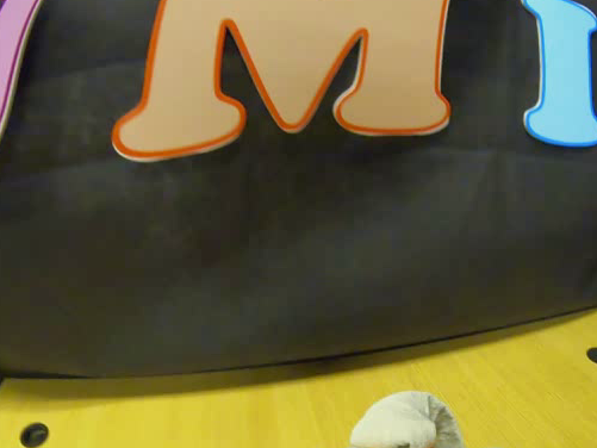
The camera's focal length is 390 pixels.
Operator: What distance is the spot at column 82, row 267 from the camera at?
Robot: Roughly 13.9in.
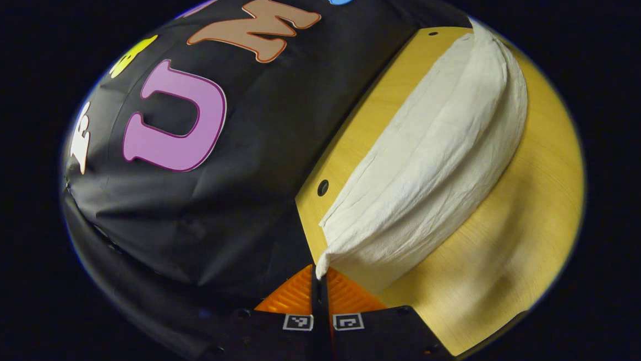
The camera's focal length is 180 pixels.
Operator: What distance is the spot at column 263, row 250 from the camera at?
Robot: Roughly 23.3in.
